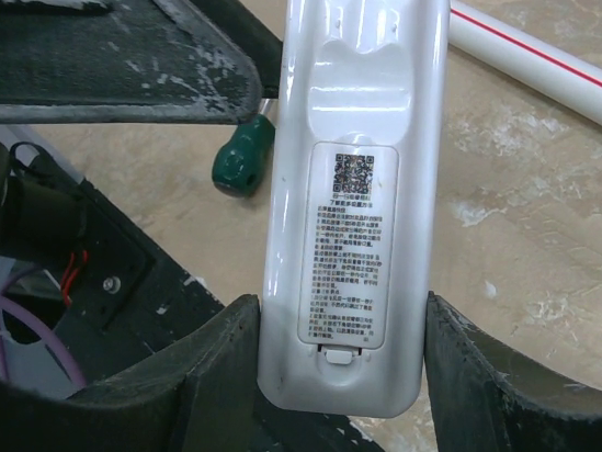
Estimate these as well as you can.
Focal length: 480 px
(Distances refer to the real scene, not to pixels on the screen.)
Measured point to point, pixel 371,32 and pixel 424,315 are 8.1 centimetres apart.
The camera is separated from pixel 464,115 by 29.2 centimetres.
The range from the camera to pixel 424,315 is 13.2 centimetres.
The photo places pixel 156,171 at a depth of 40.8 centimetres.
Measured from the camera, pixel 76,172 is 46.2 centimetres away.
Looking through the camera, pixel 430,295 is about 13.8 centimetres away.
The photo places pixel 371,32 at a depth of 13.0 centimetres.
